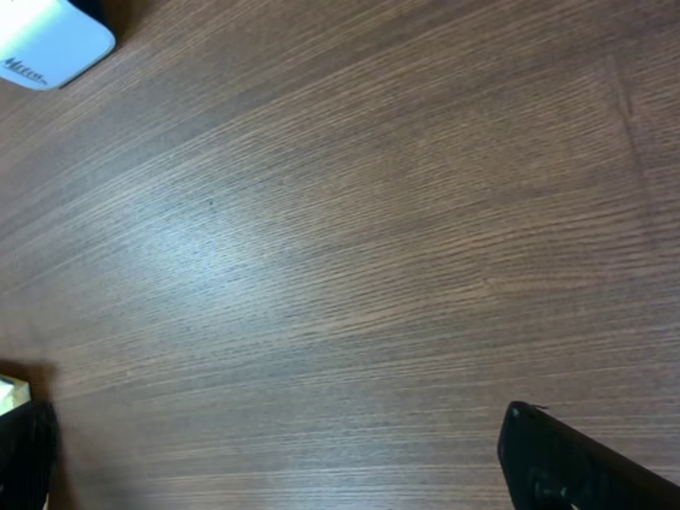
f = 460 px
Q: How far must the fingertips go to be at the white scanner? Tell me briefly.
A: Looks like 31.0 cm.
